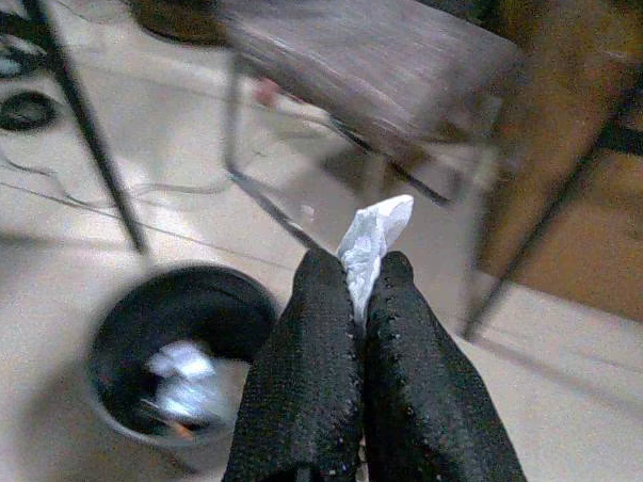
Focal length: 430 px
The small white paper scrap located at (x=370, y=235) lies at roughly 9cm from the camera.
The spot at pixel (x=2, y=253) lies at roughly 88cm from the camera.
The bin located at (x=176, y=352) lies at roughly 68cm from the camera.
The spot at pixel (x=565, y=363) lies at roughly 82cm from the camera.
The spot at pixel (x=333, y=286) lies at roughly 8cm from the camera.
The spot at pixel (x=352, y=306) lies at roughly 7cm from the camera.
